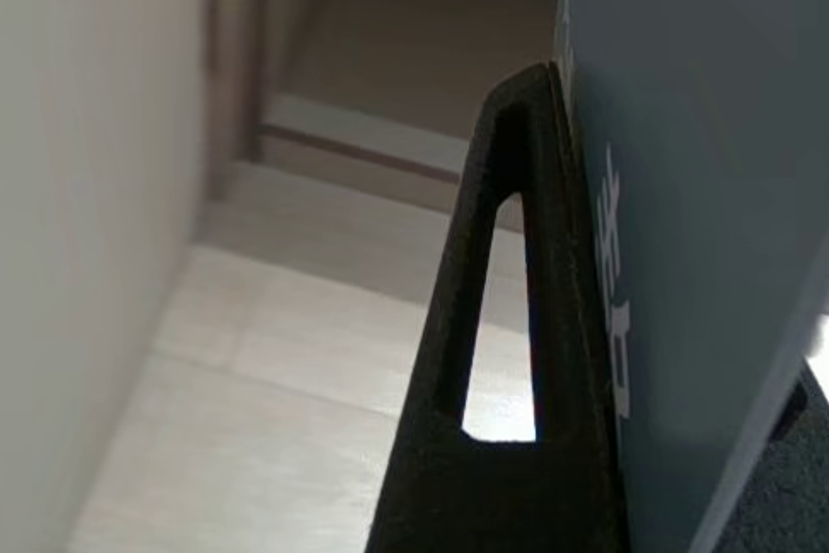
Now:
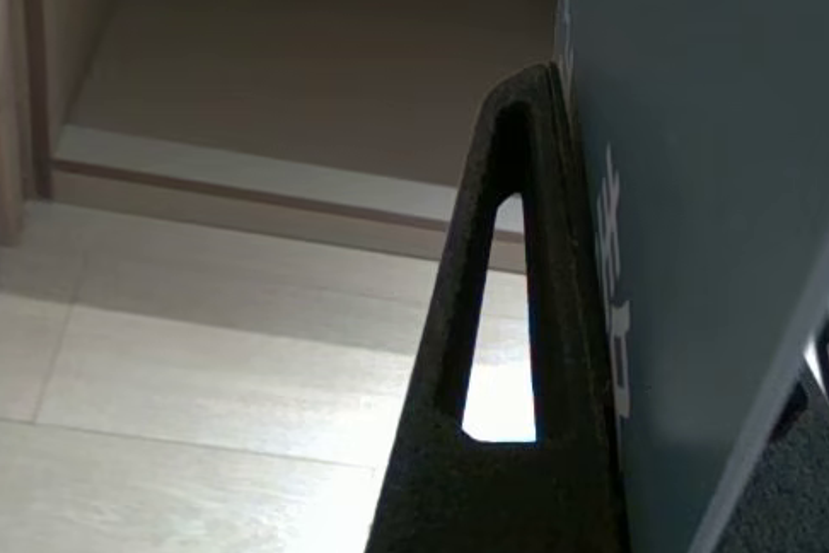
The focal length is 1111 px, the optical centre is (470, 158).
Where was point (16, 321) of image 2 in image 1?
[218, 274]
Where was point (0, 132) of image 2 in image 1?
[221, 93]
